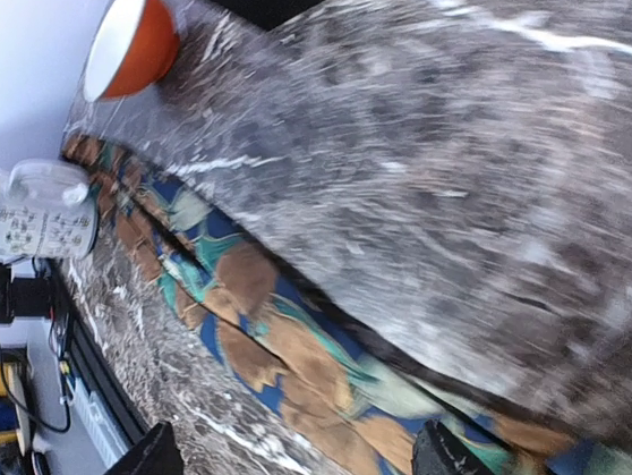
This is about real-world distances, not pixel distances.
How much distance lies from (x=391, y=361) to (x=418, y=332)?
0.018 metres

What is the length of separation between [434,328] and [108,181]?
344mm

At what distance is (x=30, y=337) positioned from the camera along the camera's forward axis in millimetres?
604

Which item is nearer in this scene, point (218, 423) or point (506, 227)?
point (506, 227)

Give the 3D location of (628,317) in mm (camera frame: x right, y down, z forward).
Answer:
(108, 27, 102)

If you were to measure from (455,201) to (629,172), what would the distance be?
0.070 m

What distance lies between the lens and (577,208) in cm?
11.7

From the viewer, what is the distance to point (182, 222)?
0.248 meters

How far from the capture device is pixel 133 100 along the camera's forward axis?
352mm

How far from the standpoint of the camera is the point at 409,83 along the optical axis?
6.46 inches

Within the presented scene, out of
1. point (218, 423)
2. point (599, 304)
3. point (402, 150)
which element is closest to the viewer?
point (599, 304)

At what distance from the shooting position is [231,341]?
211mm

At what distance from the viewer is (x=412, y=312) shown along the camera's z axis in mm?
155

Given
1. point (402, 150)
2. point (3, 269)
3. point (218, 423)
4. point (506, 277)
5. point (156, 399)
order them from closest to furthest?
point (506, 277)
point (402, 150)
point (218, 423)
point (156, 399)
point (3, 269)

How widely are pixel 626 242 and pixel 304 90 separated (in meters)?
0.172

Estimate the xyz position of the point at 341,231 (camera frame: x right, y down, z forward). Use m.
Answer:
(0.012, -0.003, 0.181)

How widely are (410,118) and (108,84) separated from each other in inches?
9.36

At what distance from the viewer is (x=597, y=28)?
0.363ft

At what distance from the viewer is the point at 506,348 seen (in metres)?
0.129

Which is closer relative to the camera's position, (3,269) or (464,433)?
(464,433)

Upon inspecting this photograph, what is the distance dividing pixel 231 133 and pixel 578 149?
19.6 centimetres

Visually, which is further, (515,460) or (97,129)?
(97,129)

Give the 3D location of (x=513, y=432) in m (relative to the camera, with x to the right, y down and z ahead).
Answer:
(0.073, 0.070, 0.116)
